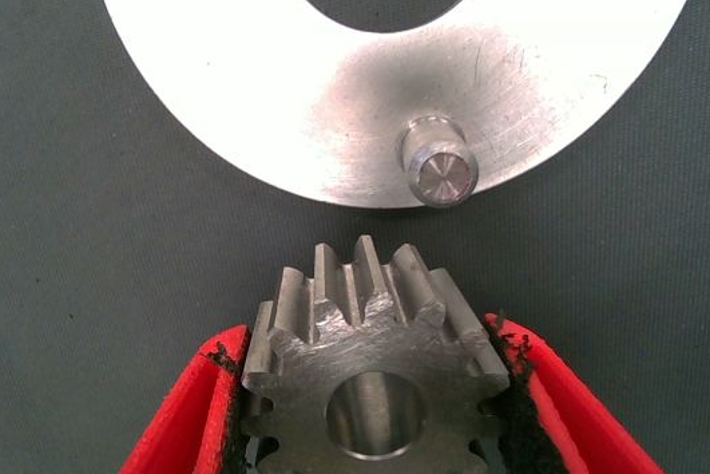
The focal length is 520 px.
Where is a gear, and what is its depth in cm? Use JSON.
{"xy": [372, 370], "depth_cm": 7.6}
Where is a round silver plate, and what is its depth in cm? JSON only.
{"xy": [306, 99], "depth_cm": 12.4}
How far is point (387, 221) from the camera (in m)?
0.138
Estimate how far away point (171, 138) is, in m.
0.136
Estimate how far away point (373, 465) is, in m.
0.081
